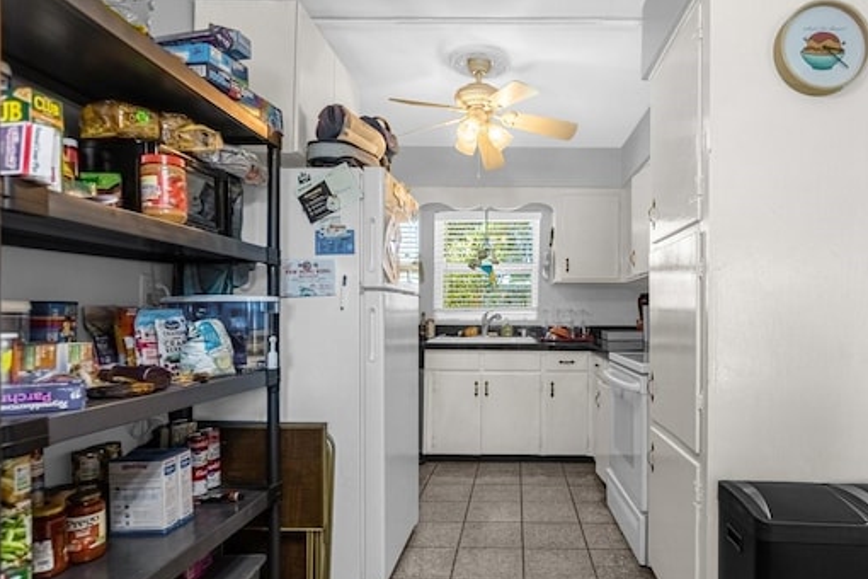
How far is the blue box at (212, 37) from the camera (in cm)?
172.1
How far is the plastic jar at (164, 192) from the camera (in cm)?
146.7
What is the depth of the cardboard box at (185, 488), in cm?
176.4
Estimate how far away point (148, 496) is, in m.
1.623
